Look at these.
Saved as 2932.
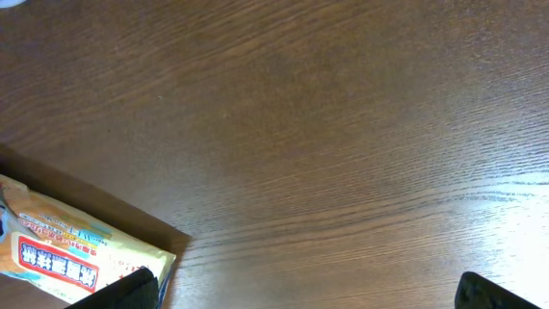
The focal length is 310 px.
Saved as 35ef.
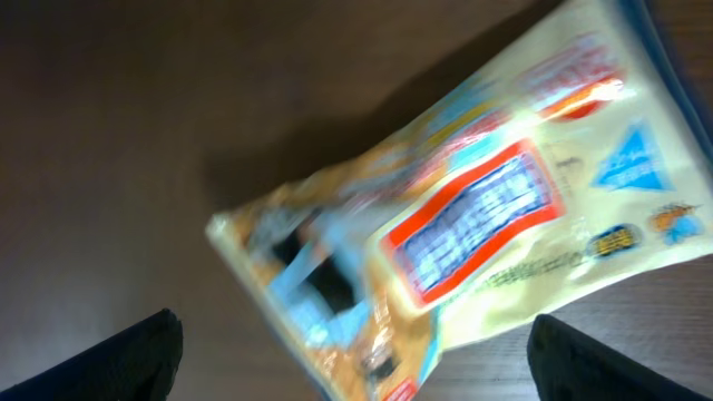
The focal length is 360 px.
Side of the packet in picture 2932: left.
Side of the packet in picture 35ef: right.
